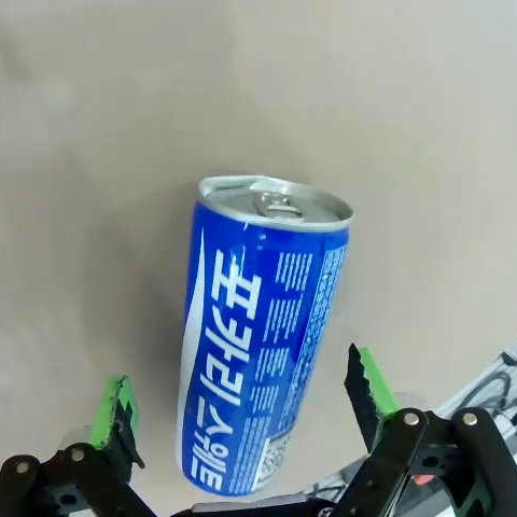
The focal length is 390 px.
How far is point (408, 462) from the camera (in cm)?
7.7
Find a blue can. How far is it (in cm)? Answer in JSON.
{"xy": [257, 335], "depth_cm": 11.8}
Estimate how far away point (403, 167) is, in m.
0.166
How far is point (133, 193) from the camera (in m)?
0.141
